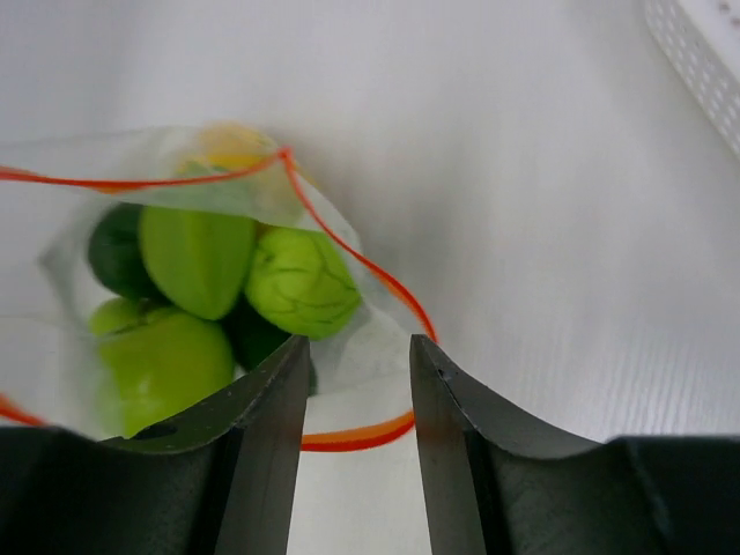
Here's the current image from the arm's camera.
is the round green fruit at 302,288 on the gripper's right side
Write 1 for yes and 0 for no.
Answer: 0
